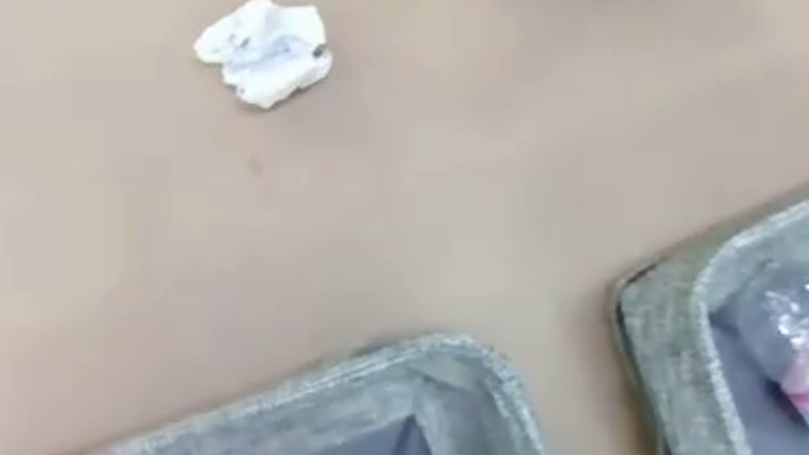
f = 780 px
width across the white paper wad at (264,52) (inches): 2
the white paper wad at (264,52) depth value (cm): 36
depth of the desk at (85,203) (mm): 352
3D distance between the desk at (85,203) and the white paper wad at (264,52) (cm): 11
